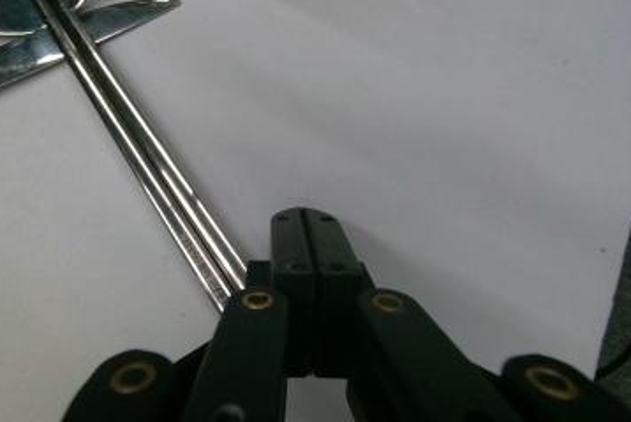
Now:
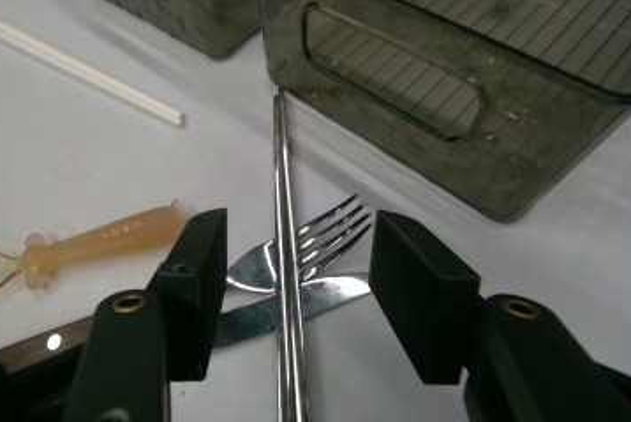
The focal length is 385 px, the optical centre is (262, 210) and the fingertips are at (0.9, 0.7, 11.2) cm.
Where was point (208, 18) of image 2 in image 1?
out of view
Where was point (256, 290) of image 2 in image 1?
[6, 34]
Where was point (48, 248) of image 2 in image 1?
out of view
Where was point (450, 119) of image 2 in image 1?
out of view
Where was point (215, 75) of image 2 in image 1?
out of view
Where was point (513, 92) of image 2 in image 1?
out of view
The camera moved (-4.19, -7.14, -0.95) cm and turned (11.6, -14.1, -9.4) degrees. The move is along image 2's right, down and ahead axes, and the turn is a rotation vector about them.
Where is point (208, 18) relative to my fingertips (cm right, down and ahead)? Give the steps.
Same point in image 1: out of view, so can't triangulate
Depth ≈ 21.7 cm
Right of the camera = (x - centre x) · depth / focal length = (208 - 262) · 21.7 / 385 = -3.0 cm
Down from the camera = (y - centre y) · depth / focal length = (18 - 210) · 21.7 / 385 = -10.8 cm
Offset = (right, down, depth) - fingertips = (-3.0, -10.8, 21.7) - (0.9, 0.7, 11.2) = (-3.9, -11.5, 10.5) cm
Is that point where the fingertips would close? no
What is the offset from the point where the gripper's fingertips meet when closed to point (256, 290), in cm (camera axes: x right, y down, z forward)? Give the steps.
Same point in image 1: (6, 34)
Lens distortion: small
With the camera's turn undone = (6, 34) rotated by (-11.6, 14.1, 9.4) degrees = (157, 109)
Parallax in y = 109 - 290 = -181 px
Pixels from centre = 109 - 210 = -101 px
Depth = (focal length · move down - pixels from centre · move ahead) / parallax = (385 · (-7.14) - (-101) · (-0.95)) / (-181) = (-2748.9 - 95.95) / (-181) = -2844.85 / (-181) = 15.7 cm
Right of the camera = (x - centre x) · depth / focal length = (256 - 262) · 15.7 / 385 = -0.2 cm
Down from the camera = (y - centre y) · depth / focal length = (290 - 210) · 15.7 / 385 = 3.3 cm
Offset = (right, down, depth) - fingertips = (-0.2, 3.3, 15.7) - (0.9, 0.7, 11.2) = (-1.1, 2.6, 4.5) cm
Is that point where the fingertips would close? no
